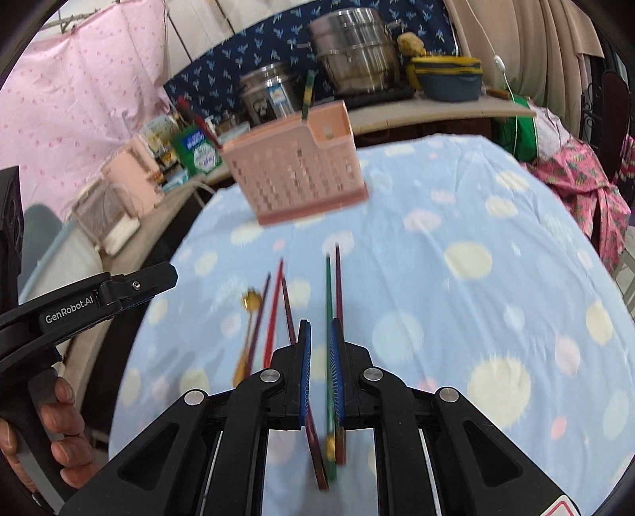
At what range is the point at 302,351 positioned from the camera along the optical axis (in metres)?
0.092

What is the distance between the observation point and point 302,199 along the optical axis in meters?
0.358

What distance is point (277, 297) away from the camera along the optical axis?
281mm

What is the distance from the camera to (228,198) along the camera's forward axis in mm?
528

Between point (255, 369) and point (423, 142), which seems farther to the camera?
point (423, 142)

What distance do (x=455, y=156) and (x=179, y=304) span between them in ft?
1.769

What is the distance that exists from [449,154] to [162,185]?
42.15 inches

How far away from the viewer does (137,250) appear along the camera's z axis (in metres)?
0.459

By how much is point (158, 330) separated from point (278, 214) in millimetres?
268

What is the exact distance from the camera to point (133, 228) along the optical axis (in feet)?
1.819

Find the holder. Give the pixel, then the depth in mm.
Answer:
(298, 175), 326 mm

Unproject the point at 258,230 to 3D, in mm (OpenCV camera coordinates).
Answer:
(-98, -59, 390)

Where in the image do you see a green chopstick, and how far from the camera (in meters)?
(328, 302), 0.253 meters

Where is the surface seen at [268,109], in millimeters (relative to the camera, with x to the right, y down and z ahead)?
(-188, -583, 766)

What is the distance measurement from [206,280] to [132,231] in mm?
438

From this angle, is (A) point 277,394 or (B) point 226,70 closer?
(A) point 277,394

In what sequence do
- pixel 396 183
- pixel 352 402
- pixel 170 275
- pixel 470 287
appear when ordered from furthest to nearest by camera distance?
1. pixel 396 183
2. pixel 470 287
3. pixel 170 275
4. pixel 352 402

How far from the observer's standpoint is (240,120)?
0.951m

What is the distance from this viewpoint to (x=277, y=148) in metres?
0.294
